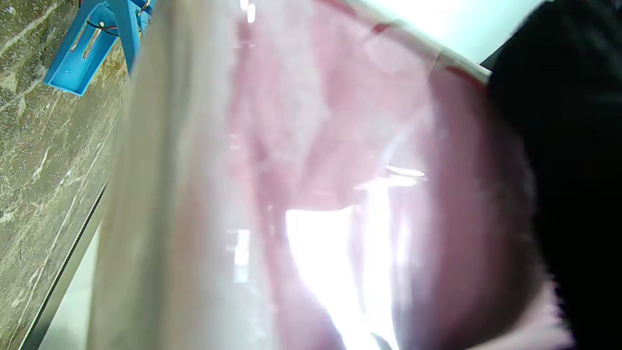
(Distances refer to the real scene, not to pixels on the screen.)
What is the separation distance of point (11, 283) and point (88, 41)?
241 mm

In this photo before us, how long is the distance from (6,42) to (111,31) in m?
0.075

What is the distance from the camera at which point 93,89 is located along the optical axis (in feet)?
1.063

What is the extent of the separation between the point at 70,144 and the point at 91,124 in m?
0.040

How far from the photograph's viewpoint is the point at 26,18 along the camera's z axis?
0.196 meters

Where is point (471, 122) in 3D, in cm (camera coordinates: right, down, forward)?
(5.8, -1.9, 11.8)

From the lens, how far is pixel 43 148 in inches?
10.57

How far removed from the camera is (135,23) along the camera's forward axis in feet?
0.721

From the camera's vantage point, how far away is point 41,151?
26.9 cm

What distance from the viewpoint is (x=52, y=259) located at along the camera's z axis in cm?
37.8

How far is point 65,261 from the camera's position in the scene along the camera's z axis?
438mm

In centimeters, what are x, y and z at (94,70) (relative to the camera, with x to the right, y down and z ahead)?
(-18.1, -8.7, 26.4)

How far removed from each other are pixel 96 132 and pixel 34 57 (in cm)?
17.1

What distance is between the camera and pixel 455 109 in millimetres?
120

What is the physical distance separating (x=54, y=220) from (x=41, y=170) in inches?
3.76

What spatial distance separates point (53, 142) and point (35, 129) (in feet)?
0.122

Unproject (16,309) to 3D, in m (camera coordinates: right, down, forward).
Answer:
(-0.309, 0.141, 0.323)

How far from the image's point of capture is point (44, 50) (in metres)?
0.224
